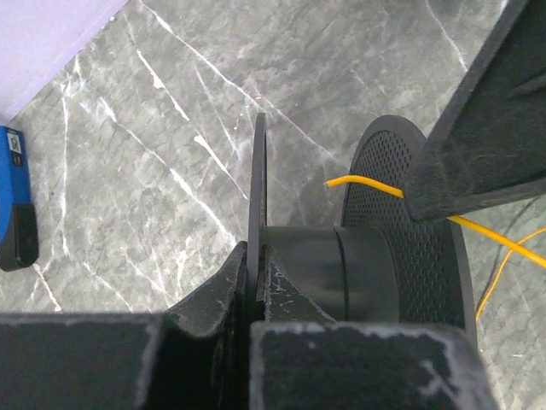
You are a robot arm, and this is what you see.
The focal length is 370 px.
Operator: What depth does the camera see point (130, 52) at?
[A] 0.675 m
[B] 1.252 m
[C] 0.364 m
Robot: C
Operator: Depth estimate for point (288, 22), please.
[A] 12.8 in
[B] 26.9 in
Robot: A
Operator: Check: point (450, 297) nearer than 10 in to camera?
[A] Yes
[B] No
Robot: A
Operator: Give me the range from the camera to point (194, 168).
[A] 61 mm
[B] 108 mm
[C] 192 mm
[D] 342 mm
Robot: D
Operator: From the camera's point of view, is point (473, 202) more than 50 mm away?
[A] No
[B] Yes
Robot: B
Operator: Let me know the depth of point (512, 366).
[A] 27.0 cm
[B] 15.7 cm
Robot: A
